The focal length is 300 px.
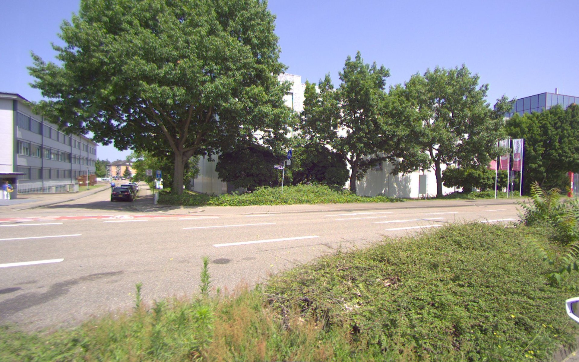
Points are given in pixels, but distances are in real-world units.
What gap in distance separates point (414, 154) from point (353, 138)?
9117 millimetres

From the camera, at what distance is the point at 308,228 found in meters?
9.94

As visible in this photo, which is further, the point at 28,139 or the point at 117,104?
the point at 28,139

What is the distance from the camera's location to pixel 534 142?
39.1 metres

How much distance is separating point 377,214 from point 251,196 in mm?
8027

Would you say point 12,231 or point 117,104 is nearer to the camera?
point 12,231

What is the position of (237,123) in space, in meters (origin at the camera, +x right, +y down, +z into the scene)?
(-3.69, -3.87, 20.05)

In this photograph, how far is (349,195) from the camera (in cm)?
2268

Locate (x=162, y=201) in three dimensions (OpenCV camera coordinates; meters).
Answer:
(-9.53, 1.31, 21.83)

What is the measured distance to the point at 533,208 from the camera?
21.2 feet

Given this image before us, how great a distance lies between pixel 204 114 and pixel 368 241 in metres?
23.5

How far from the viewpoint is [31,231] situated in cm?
861

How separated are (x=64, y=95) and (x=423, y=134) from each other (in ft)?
82.4

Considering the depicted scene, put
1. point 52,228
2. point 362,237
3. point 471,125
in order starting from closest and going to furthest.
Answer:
point 362,237
point 52,228
point 471,125

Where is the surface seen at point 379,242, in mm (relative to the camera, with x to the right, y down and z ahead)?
(2219, 1459, 7544)

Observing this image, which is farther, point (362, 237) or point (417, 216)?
point (417, 216)

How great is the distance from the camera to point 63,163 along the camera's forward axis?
199ft

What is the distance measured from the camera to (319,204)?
1937 centimetres

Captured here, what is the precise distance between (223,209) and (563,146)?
145 feet

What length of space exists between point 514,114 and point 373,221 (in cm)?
4254

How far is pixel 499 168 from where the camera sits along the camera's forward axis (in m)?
40.9

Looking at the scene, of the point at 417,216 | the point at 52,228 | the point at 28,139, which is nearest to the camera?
the point at 52,228

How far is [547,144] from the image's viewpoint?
39.0 m
